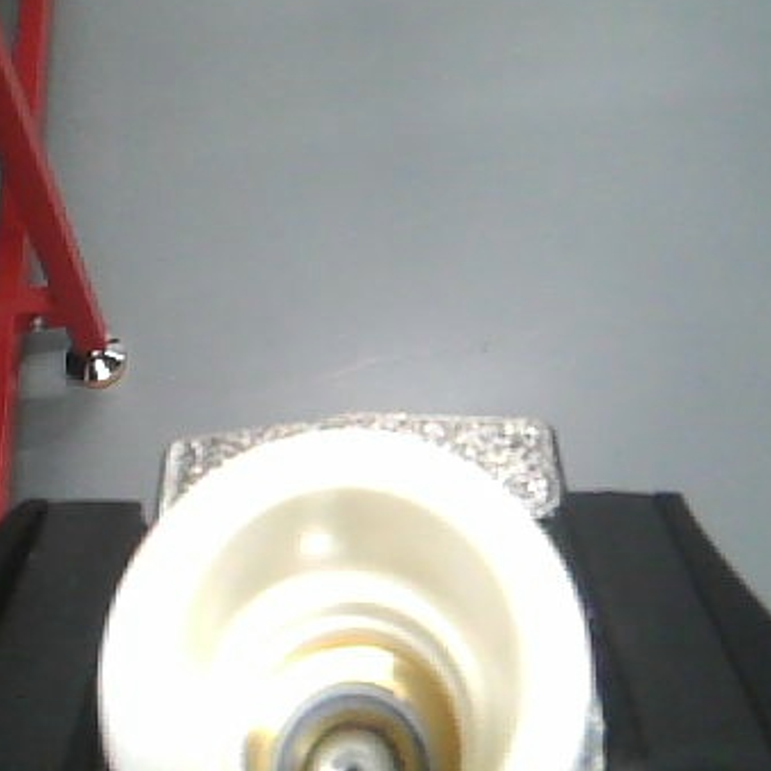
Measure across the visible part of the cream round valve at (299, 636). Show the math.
Actual size ~ 4.3 cm
Endpoints: (105, 636), (585, 636)
Size in the image = 585 - 105 = 480 px
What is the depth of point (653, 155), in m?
1.647
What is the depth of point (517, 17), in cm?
188.9
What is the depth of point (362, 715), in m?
0.108
